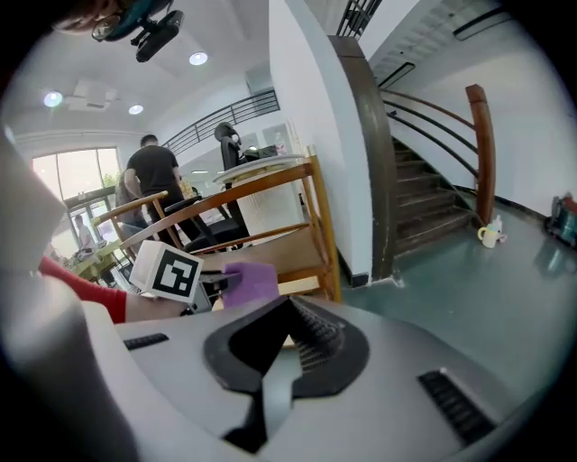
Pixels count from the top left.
Question: I'd like to know the distance between the point at x=250, y=282 and point x=177, y=137. (Unit: mm) Digits only.
Answer: 5548

Question: Range to the point at x=250, y=282 (mm)? Digits only.
Answer: 282

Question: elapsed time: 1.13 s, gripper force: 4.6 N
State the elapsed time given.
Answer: The elapsed time is 1.13 s.

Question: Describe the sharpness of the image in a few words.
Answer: Somewhat soft and slightly blurry.

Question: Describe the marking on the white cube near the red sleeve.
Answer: It has a black-and-white square marker pattern, like a fiducial tag.

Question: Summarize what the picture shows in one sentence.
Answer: A wide-angle gripper view of an indoor space shows a wooden chair, a person in dark clothing, a red-sleeved arm beside a marker cube, and a staircase with a curved wooden railing.

